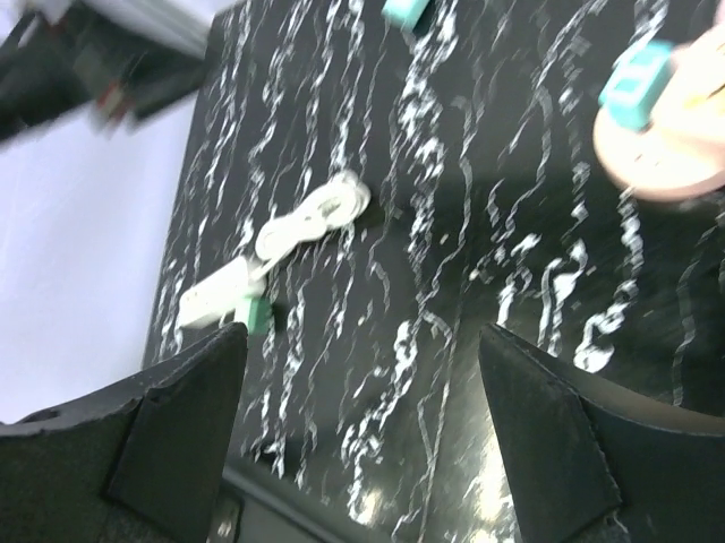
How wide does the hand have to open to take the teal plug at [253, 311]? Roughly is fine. 50 mm
